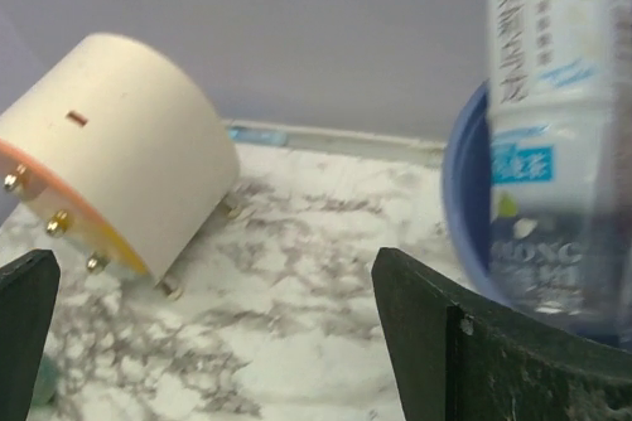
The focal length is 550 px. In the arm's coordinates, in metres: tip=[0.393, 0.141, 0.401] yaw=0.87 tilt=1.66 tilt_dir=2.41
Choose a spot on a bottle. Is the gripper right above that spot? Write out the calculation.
Bottle: pixel (565, 136)
Going straight down, the gripper lands: below the image
Offset right in the image ≈ 0.130 m
Offset up in the image ≈ 0.093 m
Image right, in the arm's axes = (cos(yaw), sin(yaw)) = (cos(0.87), sin(0.87)) = (0.645, 0.764)
Image up, in the arm's axes = (-sin(yaw), cos(yaw)) = (-0.764, 0.645)
Move = offset right × image right + offset up × image up = 0.130 × (0.645, 0.764) + 0.093 × (-0.764, 0.645) = (0.013, 0.159) m
Target = tip + move = (0.393, 0.141) + (0.013, 0.159) = (0.406, 0.300) m
Length of the move = √(0.013² + 0.159²) = 0.160 m
Lined up (within 0.02 m)? 0.160 ≥ 0.02, so no
